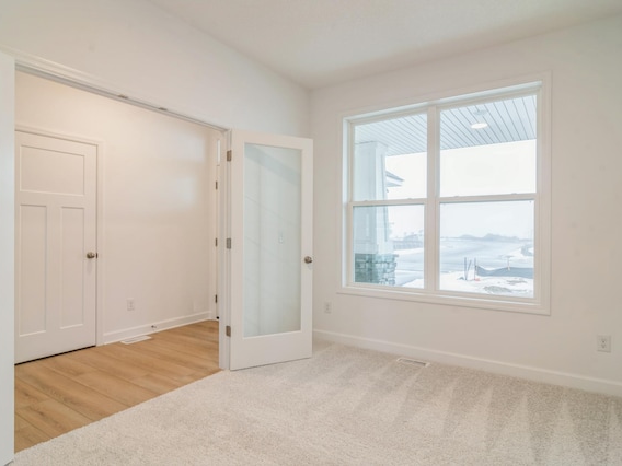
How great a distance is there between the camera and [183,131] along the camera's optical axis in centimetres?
480

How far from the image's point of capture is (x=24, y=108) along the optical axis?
3.42m

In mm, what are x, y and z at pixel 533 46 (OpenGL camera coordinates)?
(1776, 1487, -2931)

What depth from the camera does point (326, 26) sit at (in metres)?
2.87

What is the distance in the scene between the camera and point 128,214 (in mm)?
4214

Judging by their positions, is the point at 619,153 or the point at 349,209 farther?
the point at 349,209

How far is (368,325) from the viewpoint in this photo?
3767 mm

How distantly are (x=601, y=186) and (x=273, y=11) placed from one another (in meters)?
2.72

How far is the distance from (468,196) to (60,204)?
3.86 meters

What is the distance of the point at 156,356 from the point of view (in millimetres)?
3519

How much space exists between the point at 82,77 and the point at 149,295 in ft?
9.05

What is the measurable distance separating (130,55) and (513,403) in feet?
11.5

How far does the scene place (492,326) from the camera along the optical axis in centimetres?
311

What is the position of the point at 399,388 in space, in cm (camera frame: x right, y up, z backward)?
(66, -116, -275)

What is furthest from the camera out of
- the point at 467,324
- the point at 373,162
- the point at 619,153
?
the point at 373,162

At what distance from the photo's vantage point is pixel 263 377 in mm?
2947

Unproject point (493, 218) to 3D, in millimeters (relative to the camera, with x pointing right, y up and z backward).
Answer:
(1594, 129, -3219)

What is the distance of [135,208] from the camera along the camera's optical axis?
4.28 m

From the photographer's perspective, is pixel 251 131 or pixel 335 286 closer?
pixel 251 131

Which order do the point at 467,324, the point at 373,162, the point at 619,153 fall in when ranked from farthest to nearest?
the point at 373,162 → the point at 467,324 → the point at 619,153

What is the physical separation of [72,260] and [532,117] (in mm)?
4435

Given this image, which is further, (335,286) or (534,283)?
(335,286)

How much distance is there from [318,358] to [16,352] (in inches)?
104
